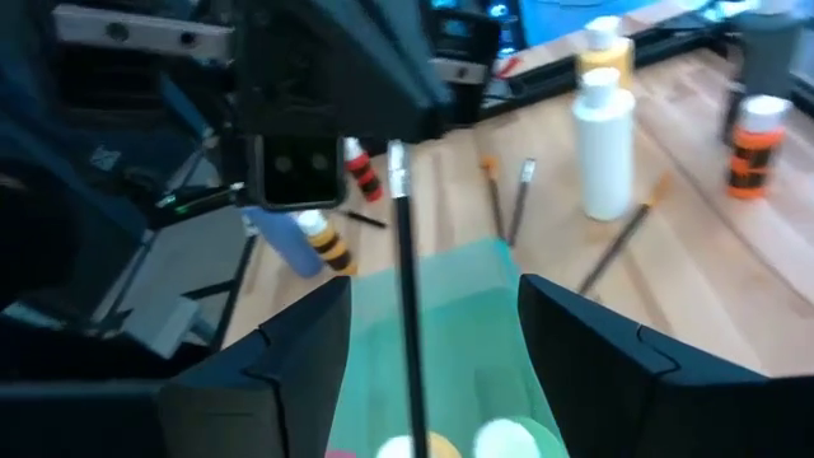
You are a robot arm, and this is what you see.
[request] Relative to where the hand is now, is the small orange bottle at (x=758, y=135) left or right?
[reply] The side of the gripper that the small orange bottle at (x=758, y=135) is on is the right.
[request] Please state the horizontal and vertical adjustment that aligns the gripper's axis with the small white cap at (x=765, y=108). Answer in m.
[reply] To line the gripper up with the small white cap at (x=765, y=108) in its own frame, it should move 0.30 m right and 0.03 m up.
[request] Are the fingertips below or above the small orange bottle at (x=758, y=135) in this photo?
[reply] In the photo, the fingertips are below the small orange bottle at (x=758, y=135).
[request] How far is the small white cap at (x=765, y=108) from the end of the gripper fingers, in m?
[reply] The small white cap at (x=765, y=108) sits 0.40 m from the gripper's fingertips.
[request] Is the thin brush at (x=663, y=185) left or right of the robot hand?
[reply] The thin brush at (x=663, y=185) is positioned to the gripper's right.
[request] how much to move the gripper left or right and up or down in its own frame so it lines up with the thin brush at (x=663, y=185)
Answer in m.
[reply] In the gripper frame, pointing the fingers straight at the thin brush at (x=663, y=185) calls for a shift of 0.27 m right and 0.06 m down.
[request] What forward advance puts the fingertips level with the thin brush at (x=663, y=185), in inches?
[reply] Ignoring sideways offset, the thin brush at (x=663, y=185) is ahead of the fingertips along the tool axis by 14 in.
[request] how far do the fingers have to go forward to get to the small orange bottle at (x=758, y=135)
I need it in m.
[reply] In the gripper's forward direction, the gap from the tips to the small orange bottle at (x=758, y=135) measures 0.27 m.
